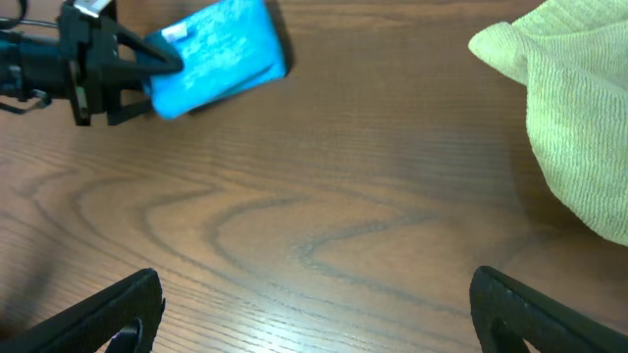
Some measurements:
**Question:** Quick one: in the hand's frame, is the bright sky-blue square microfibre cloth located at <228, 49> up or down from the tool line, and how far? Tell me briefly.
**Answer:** It's 5.4 centimeters up.

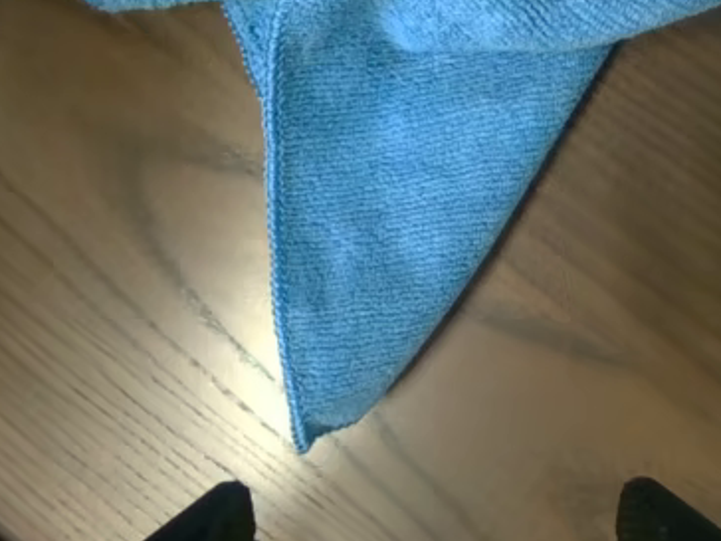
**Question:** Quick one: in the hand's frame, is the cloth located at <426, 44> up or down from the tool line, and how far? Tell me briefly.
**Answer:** It's 6.0 centimeters up.

